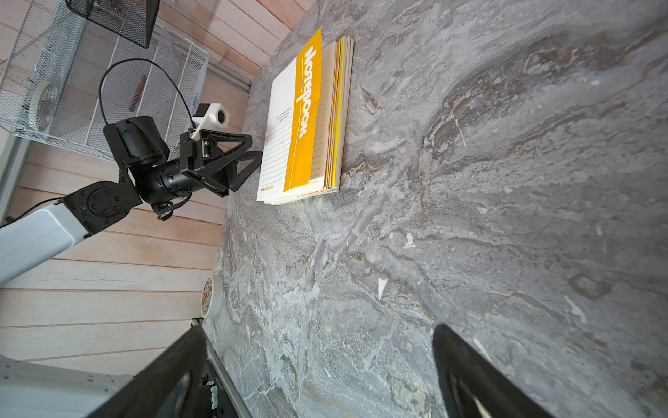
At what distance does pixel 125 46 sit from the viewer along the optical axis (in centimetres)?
55.2

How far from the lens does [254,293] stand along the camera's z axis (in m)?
0.430

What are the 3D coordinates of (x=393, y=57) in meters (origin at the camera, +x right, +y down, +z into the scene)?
(0.086, -0.164, 0.276)

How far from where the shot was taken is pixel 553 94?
154mm

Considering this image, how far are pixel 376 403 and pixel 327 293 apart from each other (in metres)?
0.108

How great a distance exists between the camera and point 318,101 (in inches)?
12.69

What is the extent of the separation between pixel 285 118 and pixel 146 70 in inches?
17.93

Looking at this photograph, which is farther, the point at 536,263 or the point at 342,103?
the point at 342,103

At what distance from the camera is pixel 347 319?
0.250 m

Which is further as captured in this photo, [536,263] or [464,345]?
[536,263]

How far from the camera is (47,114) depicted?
49.4cm

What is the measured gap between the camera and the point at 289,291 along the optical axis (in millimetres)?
347

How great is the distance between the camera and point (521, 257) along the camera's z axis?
5.89 inches

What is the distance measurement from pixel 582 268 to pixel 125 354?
2.850ft

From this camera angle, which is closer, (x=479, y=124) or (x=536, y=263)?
(x=536, y=263)

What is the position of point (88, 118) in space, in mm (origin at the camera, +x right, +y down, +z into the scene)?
(-521, -183, 522)

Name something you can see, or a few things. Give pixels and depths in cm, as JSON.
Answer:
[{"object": "notebook", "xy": [296, 123], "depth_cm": 35.3}, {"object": "tape roll", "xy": [211, 296], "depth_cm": 54.2}]

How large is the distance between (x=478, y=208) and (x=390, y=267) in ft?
0.288
